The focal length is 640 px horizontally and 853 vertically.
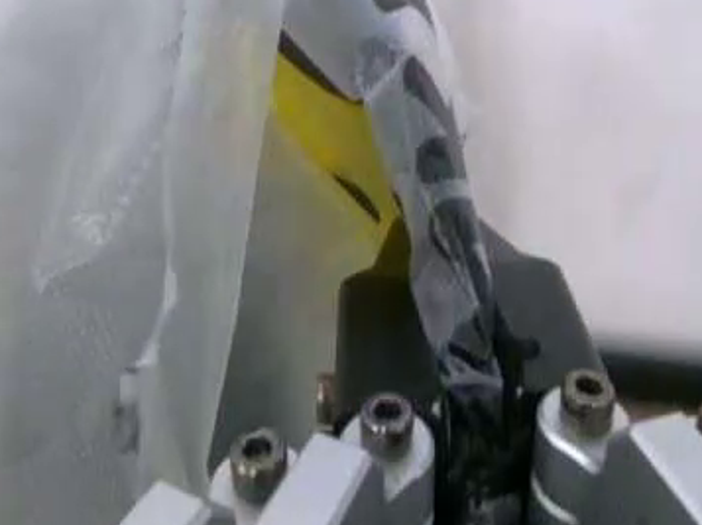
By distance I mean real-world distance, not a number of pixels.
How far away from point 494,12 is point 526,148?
78mm

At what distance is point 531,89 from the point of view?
1.312 ft

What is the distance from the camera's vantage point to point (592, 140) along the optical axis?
41.2 centimetres

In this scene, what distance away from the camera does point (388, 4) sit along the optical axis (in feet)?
0.37

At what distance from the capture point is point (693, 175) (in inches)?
16.30

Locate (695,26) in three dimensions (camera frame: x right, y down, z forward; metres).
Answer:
(0.201, -0.103, 0.363)

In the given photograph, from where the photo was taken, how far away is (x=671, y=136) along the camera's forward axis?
402 millimetres

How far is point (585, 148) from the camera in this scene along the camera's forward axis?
416mm

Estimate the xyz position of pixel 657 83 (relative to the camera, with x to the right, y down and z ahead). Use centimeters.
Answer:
(18.9, -8.3, 38.4)

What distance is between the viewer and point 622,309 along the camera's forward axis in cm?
48.2

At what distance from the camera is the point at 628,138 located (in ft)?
1.33

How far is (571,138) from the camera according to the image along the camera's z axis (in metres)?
0.41

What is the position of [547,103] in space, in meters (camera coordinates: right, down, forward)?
(0.127, -0.077, 0.404)
